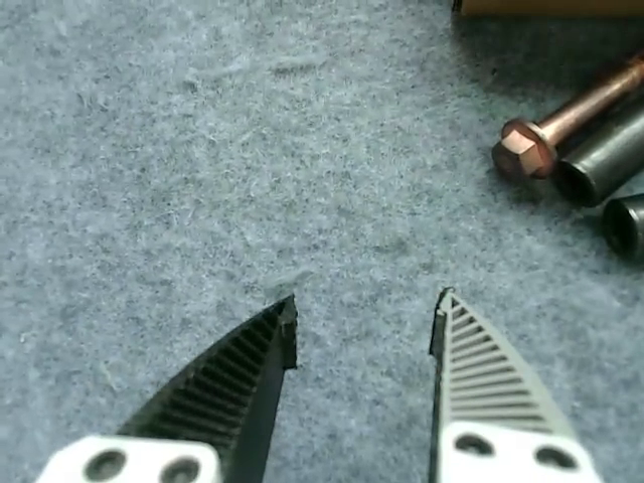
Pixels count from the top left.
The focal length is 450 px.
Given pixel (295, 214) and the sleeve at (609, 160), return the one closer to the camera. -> The sleeve at (609, 160)
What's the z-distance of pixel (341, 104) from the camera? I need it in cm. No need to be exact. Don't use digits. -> Sixteen centimetres
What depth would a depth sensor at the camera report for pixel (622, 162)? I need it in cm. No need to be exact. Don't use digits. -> Thirteen centimetres
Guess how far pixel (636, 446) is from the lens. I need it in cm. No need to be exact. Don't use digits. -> Thirteen centimetres
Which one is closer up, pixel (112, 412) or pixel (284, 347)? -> Pixel (284, 347)
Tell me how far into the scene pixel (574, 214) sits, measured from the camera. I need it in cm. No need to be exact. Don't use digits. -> Fourteen centimetres
